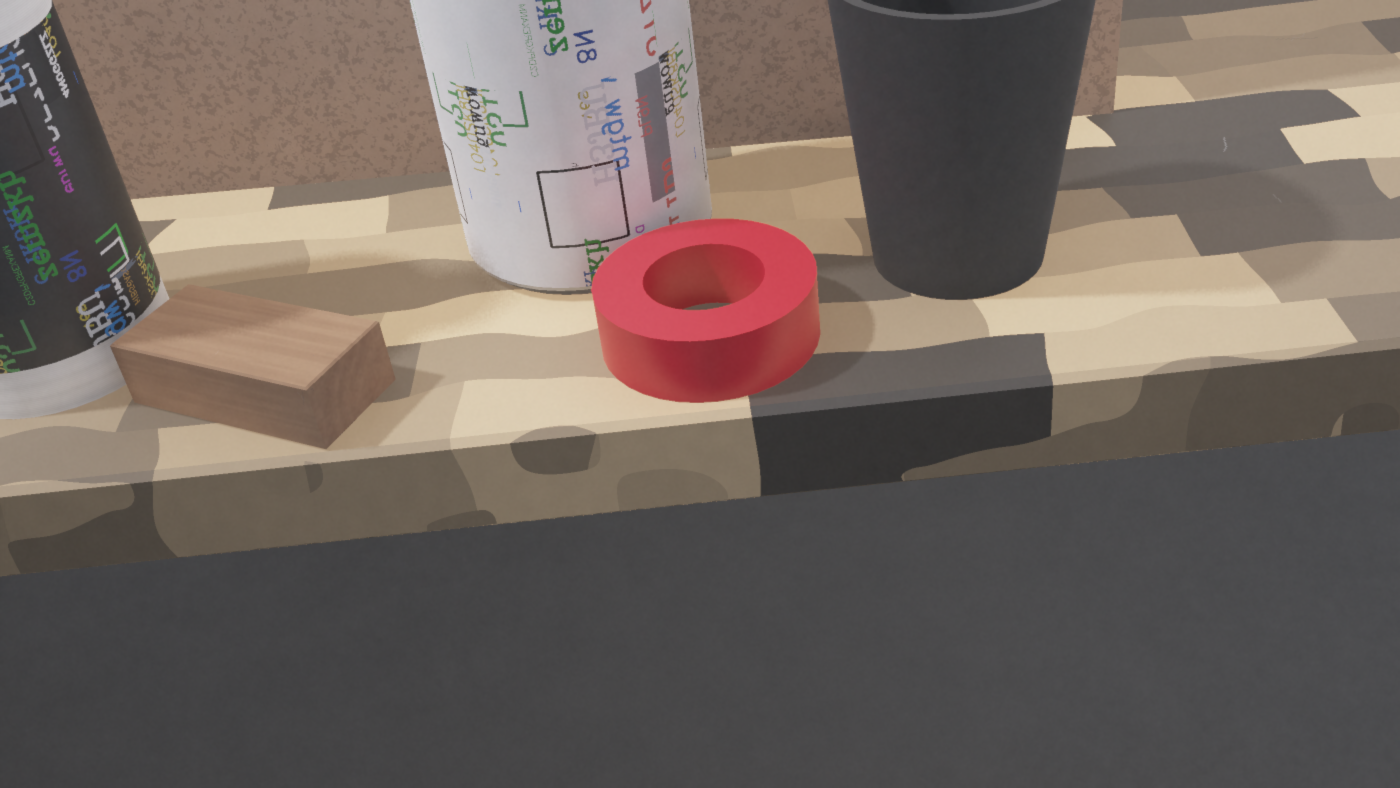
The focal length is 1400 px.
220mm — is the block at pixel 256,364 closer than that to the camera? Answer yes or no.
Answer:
no
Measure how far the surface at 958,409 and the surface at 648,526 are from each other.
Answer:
around 931mm
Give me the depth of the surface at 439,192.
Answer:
around 456mm
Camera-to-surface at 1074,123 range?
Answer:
around 449mm
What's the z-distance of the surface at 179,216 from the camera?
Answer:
around 461mm
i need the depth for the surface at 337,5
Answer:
around 433mm
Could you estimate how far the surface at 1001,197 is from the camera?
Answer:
around 354mm
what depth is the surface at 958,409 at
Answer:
around 349mm
